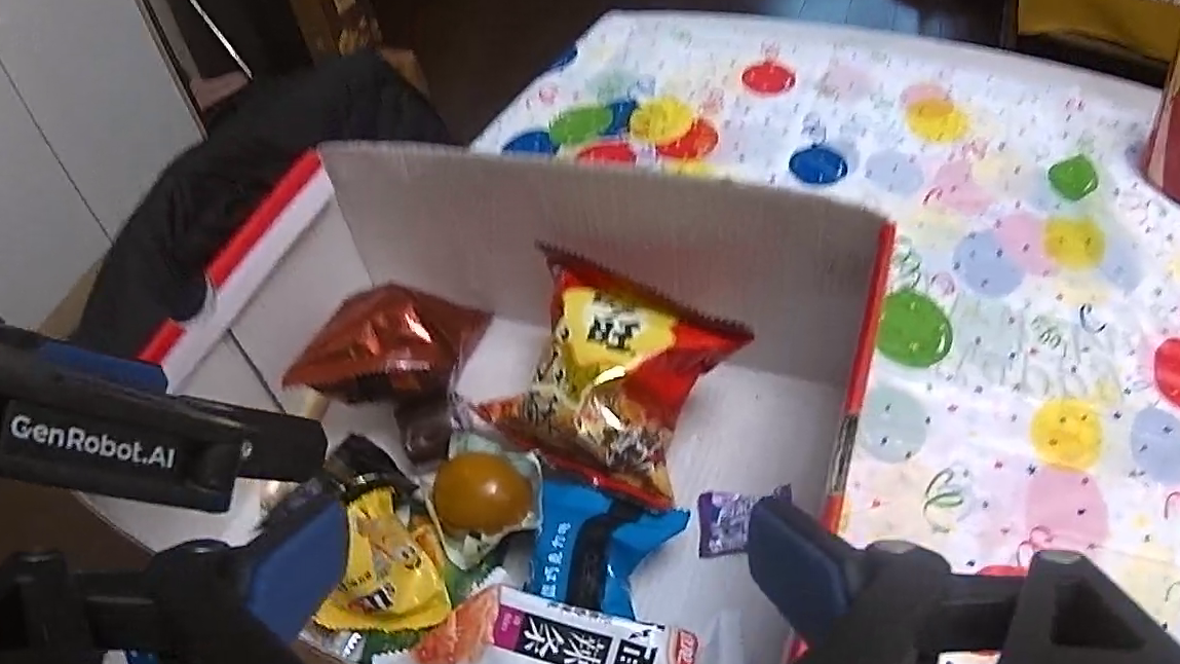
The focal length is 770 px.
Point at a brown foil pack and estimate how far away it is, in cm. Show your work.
Location: (384, 344)
Endpoints: (371, 402), (404, 286)
Span in pixels = √((404 − 371)² + (402 − 286)²) = 121 px
Physical span ≈ 5.6 cm
Depth = focal length × physical span / span in pixels = 770 × 5.6 / 121 = 35.6 cm
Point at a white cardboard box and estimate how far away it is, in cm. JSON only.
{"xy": [610, 206], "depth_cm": 33.0}
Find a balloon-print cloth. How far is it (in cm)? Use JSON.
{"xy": [1082, 349], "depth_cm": 33.1}
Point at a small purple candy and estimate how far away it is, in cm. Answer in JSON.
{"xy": [728, 519], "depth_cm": 31.1}
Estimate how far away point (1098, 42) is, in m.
1.503
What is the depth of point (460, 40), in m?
2.234
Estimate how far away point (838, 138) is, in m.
0.474
